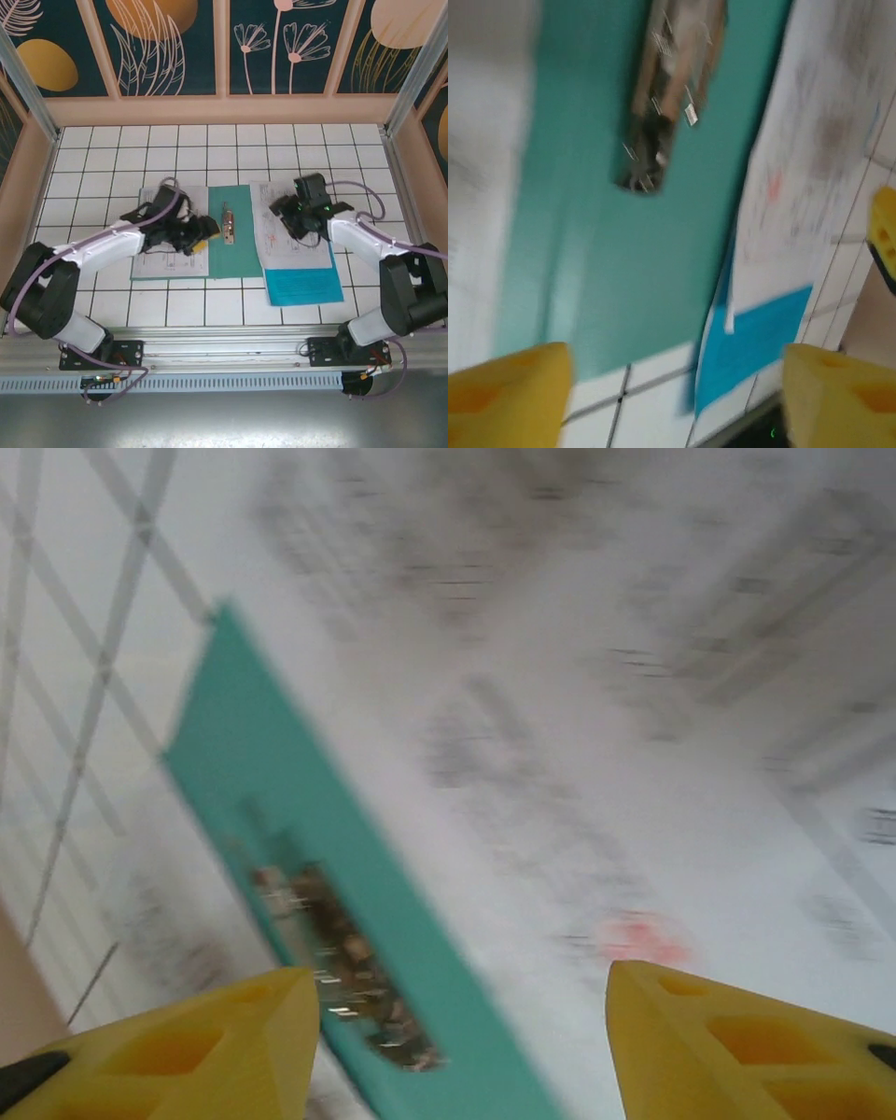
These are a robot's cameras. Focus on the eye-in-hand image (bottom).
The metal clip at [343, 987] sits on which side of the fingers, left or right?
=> The metal clip at [343, 987] is positioned to the gripper's left.
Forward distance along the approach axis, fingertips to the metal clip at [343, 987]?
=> In the pointing direction, the distance still to close between the jaws and the metal clip at [343, 987] is 116 millimeters.
